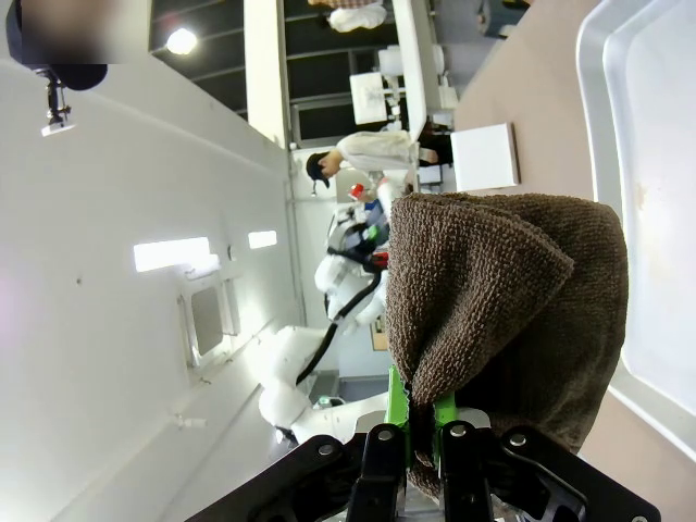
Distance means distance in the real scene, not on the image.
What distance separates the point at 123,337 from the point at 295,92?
16.454ft

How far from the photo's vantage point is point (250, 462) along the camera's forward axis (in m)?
3.391

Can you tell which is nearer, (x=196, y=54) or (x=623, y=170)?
(x=623, y=170)

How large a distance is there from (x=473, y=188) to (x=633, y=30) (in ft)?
1.396

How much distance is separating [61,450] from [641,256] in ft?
6.769

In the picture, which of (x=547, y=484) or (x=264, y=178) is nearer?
(x=547, y=484)

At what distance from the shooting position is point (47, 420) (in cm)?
132.7

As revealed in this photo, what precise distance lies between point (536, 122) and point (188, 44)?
4960mm

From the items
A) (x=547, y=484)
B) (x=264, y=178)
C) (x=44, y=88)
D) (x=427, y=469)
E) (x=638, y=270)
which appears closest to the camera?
(x=547, y=484)

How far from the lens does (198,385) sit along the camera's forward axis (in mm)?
2767

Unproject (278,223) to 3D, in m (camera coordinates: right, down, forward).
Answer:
(-0.864, -0.675, 5.336)

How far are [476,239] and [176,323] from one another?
2.799m

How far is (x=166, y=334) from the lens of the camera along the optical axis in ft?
8.120

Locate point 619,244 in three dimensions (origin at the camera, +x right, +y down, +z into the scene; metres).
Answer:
(0.096, -0.010, 0.114)

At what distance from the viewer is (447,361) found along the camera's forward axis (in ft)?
0.372

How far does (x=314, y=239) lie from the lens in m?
5.975

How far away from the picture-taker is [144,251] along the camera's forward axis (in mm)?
2317

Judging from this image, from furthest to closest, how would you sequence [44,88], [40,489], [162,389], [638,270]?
[162,389]
[44,88]
[40,489]
[638,270]

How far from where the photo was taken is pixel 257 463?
3.515 m

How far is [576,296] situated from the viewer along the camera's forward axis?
11.6 cm

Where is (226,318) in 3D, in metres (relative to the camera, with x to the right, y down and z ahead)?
(-1.032, 0.403, 3.431)

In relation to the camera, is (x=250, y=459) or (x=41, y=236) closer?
(x=41, y=236)

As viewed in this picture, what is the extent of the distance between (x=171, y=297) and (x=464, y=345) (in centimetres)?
277.6
